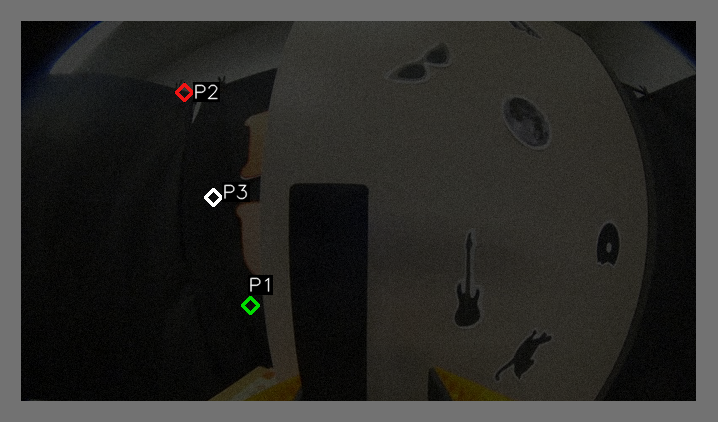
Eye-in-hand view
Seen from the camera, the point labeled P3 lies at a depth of 35.0 inches.
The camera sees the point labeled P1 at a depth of 32.6 inches.
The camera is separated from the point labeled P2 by 37.6 inches.
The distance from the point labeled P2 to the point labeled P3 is 25.7 inches.
